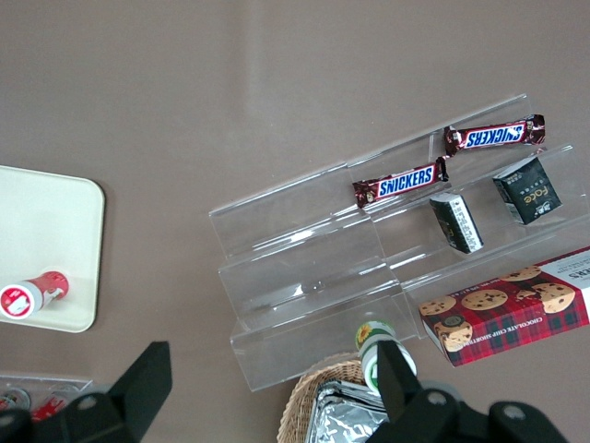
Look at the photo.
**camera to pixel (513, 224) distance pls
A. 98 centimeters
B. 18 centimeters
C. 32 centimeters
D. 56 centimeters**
D

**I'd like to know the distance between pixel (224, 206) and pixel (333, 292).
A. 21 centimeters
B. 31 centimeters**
A

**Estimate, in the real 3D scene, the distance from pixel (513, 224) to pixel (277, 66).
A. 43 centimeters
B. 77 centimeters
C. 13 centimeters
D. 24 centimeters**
A

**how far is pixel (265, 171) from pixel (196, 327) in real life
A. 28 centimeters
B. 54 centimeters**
A

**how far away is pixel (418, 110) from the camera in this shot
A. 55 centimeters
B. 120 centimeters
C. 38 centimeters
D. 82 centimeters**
A

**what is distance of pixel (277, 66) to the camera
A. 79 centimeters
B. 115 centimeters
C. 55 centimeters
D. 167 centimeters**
C

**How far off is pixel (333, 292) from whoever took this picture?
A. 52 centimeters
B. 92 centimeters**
A

